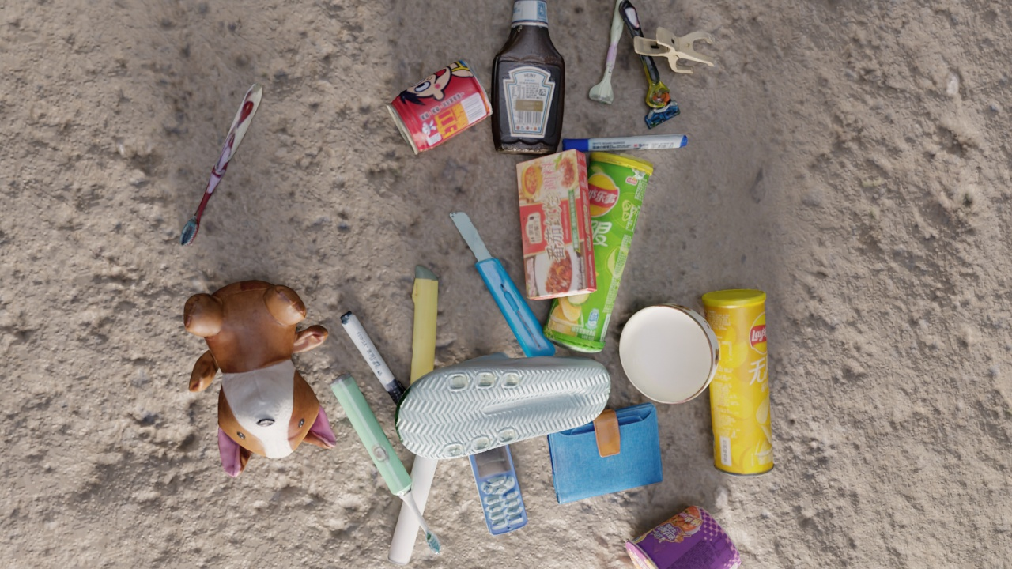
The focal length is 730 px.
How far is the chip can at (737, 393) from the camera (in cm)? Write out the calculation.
Edge pixels: (733, 289), (741, 474)
True size across the view ≈ 21.9 cm
Size in the image = √((741 - 733)² + (474 - 289)²) = 185 px
Distance = focal length × true size / size in the image = 730 × 21.9 / 185 = 86.4 cm
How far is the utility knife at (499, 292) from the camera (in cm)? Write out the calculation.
Edge pixels: (454, 211), (543, 356)
True size across the view ≈ 19.2 cm
Size in the image = √((543 - 454)² + (356 - 211)²) = 170 px
Distance = focal length × true size / size in the image = 730 × 19.2 / 170 = 82.4 cm
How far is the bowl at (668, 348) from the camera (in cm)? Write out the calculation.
Edge pixels: (618, 354), (718, 354)
True size across the view ≈ 11.4 cm
Size in the image = 718 - 618 = 100 px
Distance = focal length × true size / size in the image = 730 × 11.4 / 100 = 83.2 cm
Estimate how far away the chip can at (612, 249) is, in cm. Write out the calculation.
Edge pixels: (623, 155), (571, 349)
True size across the view ≈ 22.4 cm
Size in the image = √((623 - 571)² + (349 - 155)²) = 201 px
Distance = focal length × true size / size in the image = 730 × 22.4 / 201 = 81.4 cm
